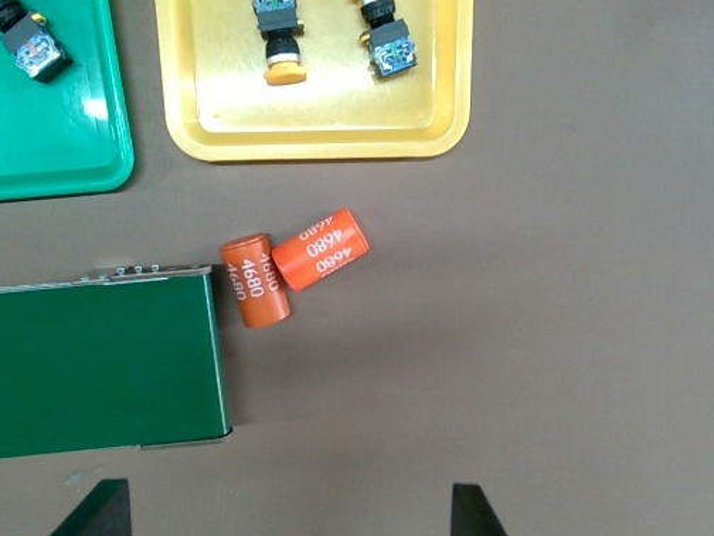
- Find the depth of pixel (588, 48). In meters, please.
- Around 0.524 meters
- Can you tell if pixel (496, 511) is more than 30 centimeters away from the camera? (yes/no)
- Yes
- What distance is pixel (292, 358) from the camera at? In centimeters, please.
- Around 55.0 centimeters
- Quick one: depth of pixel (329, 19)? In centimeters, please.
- Around 49.6 centimeters
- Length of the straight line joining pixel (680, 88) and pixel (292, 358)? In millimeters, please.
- Around 455 millimeters
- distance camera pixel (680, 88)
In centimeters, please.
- Around 54.0 centimeters
